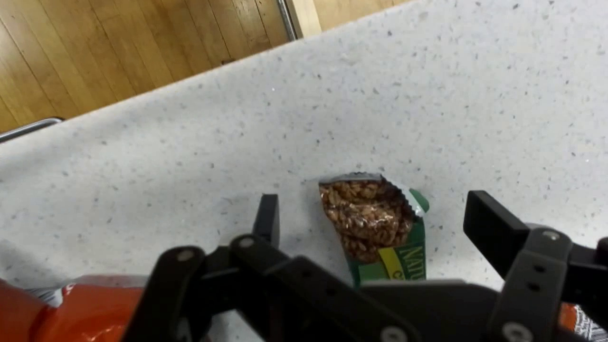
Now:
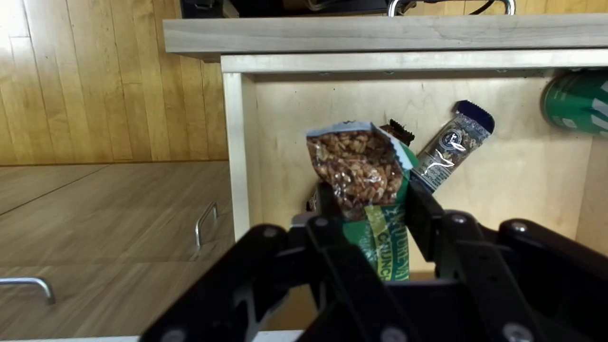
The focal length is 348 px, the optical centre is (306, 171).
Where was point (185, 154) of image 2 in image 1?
hidden
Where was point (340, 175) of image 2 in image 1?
moved
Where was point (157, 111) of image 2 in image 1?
[147, 41]
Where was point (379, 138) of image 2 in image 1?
moved
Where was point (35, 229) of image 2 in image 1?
hidden
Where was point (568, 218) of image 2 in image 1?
out of view
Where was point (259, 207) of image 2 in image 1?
out of view
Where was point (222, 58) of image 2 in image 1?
out of view
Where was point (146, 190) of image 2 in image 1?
hidden
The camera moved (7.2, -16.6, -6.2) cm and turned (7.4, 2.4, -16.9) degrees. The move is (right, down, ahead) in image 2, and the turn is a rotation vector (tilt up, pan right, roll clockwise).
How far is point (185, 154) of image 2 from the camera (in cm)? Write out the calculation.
Match in image 1: hidden, so can't triangulate
Depth ≈ 104.4 cm
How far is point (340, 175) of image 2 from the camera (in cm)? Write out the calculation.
Match in image 1: it moved, so can't triangulate
Depth ≈ 16.3 cm
